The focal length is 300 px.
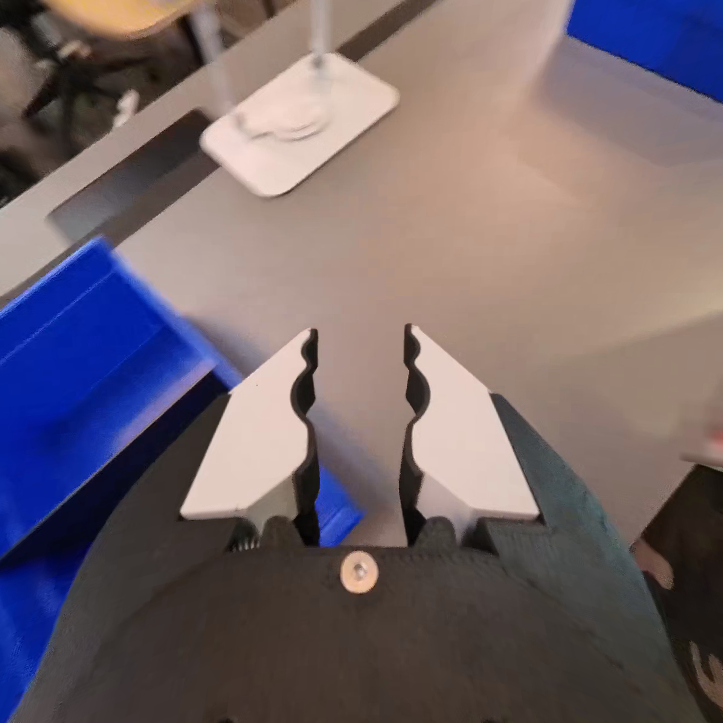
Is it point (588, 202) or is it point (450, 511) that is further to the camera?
point (588, 202)

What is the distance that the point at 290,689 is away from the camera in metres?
0.038

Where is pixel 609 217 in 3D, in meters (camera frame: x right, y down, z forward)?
(0.257, -0.149, 0.314)

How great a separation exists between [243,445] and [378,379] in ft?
0.718

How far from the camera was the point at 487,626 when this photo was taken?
4.3cm

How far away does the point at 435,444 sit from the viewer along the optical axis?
76 mm

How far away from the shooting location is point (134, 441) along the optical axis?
22.0 cm

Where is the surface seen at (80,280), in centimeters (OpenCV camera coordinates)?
(-23.2, -6.7, 25.0)

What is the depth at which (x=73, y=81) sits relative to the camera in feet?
4.352

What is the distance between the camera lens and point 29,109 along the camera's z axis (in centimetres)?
143.6

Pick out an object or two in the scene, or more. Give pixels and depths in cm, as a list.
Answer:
- blue bin (90,352): 29.0 cm

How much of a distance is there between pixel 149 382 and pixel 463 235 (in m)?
0.362

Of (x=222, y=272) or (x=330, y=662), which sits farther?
(x=222, y=272)

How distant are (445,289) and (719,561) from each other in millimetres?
300

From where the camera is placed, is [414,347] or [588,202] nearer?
[414,347]

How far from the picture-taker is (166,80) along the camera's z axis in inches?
61.85

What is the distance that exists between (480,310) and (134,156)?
0.497 m

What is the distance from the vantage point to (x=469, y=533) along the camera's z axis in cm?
6.4
